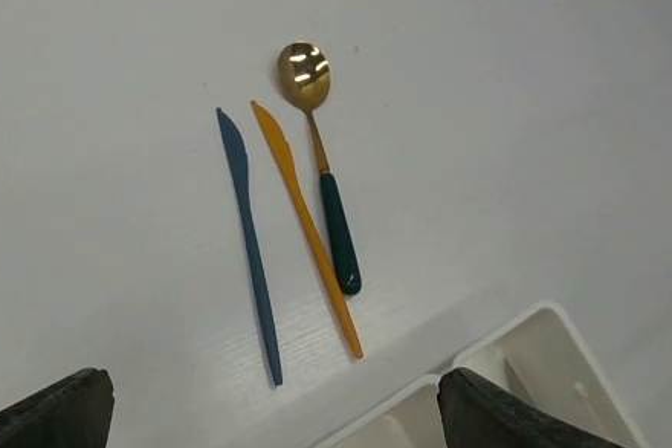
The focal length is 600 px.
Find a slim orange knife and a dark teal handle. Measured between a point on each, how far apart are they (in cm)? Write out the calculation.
Slim orange knife: at (306, 227), depth ~ 38.8 cm
Dark teal handle: at (339, 237), depth ~ 38.7 cm
Offset across the image ~ 2.3 cm
Depth offset = 38.8 - 38.7 = 0.1 cm
Straight-line distance = sqrt(offset across the image**2 + depth offset**2) = sqrt(2.3**2 + 0.1**2) = 2.3 cm
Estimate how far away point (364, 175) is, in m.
0.418
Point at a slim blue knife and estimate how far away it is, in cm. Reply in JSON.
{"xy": [251, 242], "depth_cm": 37.2}
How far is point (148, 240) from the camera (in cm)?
35.3
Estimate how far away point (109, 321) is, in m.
0.332
